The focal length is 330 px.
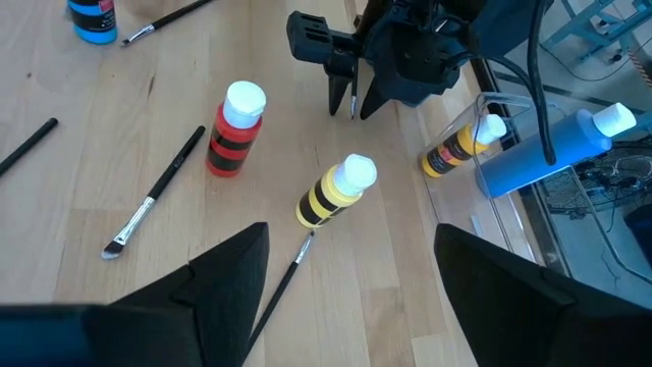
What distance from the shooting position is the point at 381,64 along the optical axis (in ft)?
0.93

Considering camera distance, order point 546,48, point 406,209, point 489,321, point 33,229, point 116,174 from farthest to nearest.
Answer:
point 546,48
point 406,209
point 116,174
point 33,229
point 489,321

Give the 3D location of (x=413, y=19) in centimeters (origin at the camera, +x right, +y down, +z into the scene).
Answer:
(7.5, -13.7, 28.0)

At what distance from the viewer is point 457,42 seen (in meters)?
0.28

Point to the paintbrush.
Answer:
[354, 102]

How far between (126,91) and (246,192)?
0.462ft

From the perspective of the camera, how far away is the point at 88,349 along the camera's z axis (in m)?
0.04

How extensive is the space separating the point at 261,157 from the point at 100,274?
0.531 feet

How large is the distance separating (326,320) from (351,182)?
0.13 metres

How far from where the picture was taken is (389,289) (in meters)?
0.33

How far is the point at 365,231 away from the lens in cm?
34.1

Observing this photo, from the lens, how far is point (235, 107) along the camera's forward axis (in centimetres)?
22.3

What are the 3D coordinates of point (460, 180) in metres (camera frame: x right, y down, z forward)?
(0.179, 0.000, 0.434)

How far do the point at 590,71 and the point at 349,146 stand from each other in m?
3.77

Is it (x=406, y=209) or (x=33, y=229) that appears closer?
(x=33, y=229)

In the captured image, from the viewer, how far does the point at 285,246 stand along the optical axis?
0.30 metres

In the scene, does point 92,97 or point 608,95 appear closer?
point 92,97

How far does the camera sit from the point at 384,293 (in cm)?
32.1
